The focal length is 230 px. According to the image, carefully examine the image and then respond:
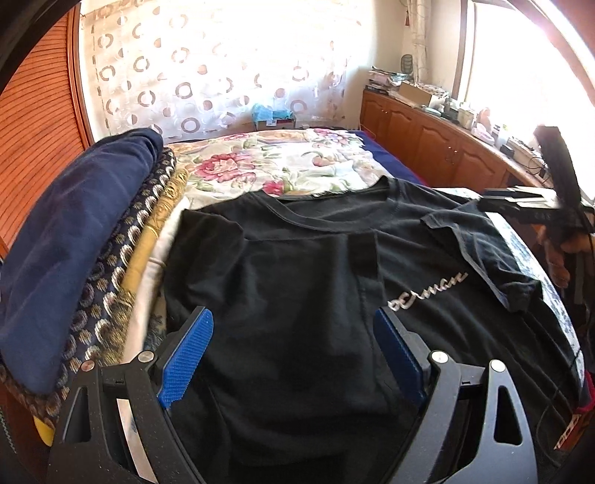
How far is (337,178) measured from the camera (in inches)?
31.45

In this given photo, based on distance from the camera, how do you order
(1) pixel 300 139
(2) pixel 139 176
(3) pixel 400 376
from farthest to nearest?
(1) pixel 300 139 → (2) pixel 139 176 → (3) pixel 400 376

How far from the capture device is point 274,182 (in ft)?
2.457

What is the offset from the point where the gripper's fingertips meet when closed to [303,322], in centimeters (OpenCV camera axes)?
(0.8, 1.5, 2.8)

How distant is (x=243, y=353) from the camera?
13.9 cm

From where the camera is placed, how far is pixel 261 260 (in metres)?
0.199

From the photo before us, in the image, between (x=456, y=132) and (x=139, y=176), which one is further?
(x=456, y=132)

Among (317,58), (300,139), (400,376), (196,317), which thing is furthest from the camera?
(317,58)

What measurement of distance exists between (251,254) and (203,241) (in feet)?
0.148

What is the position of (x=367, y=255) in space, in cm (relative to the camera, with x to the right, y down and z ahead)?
(6.5, 0.4, 19.6)

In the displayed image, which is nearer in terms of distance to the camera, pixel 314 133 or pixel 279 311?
pixel 279 311

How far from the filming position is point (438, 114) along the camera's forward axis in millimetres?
1105

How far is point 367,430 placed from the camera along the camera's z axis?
104 mm

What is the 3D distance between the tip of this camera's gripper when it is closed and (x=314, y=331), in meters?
0.032

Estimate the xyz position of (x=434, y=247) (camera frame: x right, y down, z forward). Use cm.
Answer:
(15.5, -0.5, 22.1)

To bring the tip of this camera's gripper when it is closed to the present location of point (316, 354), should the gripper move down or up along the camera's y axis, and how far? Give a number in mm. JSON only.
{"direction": "down", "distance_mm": 31}

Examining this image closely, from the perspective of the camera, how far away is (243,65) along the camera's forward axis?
4.137 feet

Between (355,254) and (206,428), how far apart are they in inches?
6.98

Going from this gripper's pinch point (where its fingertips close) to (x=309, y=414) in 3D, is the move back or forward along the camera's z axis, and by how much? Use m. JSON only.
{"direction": "back", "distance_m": 0.020}

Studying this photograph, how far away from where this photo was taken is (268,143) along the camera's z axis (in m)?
1.002

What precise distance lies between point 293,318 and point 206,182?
2.448 feet

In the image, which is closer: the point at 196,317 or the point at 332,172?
the point at 196,317

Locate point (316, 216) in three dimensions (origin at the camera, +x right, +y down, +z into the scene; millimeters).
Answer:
(24, -37, 243)

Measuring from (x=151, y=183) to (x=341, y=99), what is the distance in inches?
77.35

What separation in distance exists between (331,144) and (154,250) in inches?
41.75

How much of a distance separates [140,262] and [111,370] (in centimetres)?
10.2

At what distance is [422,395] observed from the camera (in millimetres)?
56
